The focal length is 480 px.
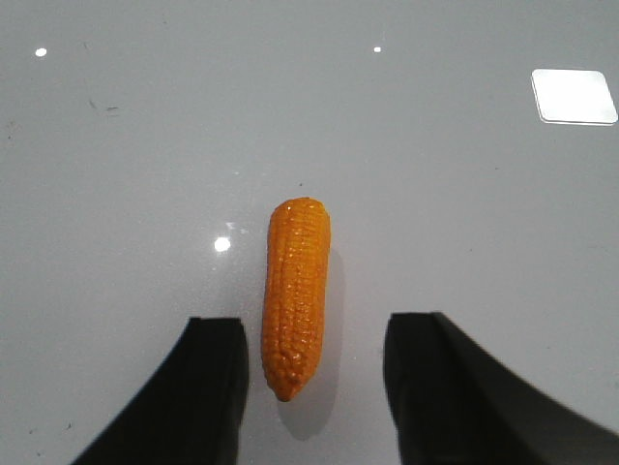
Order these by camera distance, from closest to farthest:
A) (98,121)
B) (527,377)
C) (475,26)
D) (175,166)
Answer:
(527,377) < (175,166) < (98,121) < (475,26)

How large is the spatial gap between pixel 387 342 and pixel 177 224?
0.29 meters

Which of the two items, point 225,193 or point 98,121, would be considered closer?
point 225,193

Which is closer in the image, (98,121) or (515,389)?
(515,389)

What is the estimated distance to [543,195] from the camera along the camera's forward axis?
0.38m

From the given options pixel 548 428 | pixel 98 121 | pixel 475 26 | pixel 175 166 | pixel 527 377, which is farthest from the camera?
pixel 475 26

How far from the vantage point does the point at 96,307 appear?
1.109ft

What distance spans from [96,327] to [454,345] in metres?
0.30

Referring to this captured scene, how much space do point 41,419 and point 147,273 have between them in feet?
0.36

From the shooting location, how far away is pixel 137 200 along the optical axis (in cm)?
38.9

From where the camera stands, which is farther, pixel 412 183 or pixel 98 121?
pixel 98 121

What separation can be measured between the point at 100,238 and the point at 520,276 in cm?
31.5

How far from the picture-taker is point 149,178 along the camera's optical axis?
1.315ft

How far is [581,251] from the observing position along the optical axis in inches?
13.92

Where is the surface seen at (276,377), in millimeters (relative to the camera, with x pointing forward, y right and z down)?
(277, -18, 90)

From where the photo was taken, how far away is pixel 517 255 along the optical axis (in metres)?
0.35

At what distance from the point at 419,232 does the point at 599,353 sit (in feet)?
0.46

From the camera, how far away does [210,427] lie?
7.7 centimetres

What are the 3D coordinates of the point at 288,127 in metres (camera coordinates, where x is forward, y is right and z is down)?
(0.429, -0.016, -0.085)

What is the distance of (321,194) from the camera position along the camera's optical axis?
388mm

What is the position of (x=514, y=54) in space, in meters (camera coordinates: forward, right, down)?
(0.476, 0.205, -0.165)

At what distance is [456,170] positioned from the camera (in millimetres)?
397
